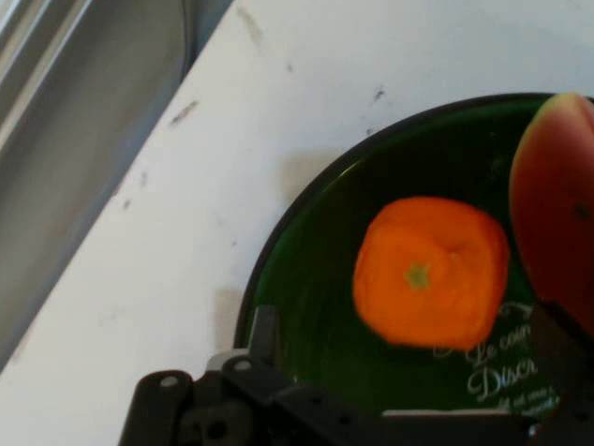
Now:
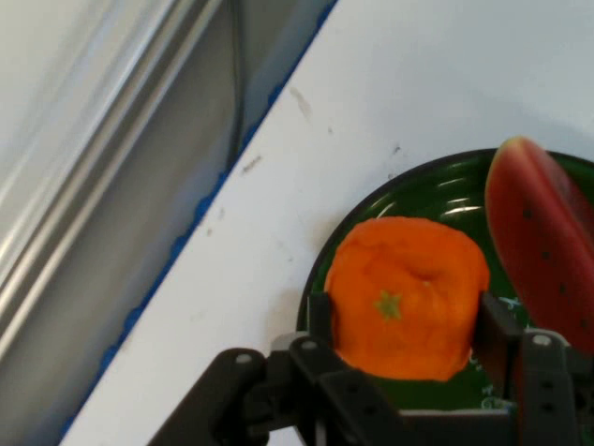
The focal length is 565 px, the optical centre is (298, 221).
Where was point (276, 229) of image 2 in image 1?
[216, 201]
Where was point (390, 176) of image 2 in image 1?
[369, 131]
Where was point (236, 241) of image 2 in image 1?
[163, 217]
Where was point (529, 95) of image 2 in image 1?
[567, 18]
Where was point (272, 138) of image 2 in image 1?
[211, 76]
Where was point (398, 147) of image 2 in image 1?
[381, 91]
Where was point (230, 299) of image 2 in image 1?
[154, 295]
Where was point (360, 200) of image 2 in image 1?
[329, 163]
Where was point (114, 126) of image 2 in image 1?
[5, 61]
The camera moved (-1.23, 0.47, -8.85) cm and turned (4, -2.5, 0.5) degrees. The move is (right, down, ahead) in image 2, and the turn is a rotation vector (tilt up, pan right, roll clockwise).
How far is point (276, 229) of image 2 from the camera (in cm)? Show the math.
In image 1: (216, 201)
Lens distortion: small
Without the rotation = (216, 201) rotated by (-4, 2.5, -0.5) degrees = (241, 241)
Shift in x = 241 − 276 = -35 px
Pixels from centre = 241 − 298 = -57 px
Depth = (focal length × move right − pixels from centre × move ahead) ÷ shift = (565 × (-1.23) − (-57) × (-8.85)) ÷ (-35) = (-694.95 − 504.45) ÷ (-35) = -1199.4 ÷ (-35) = 34.3 cm
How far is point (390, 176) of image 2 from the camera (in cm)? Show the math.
In image 1: (369, 131)
Lens distortion: small
Without the rotation = (369, 131) rotated by (-4, 2.5, -0.5) degrees = (393, 170)
Shift in y = 170 − 176 = -6 px, too small to triangulate
Estimated depth ≈ 32.8 cm
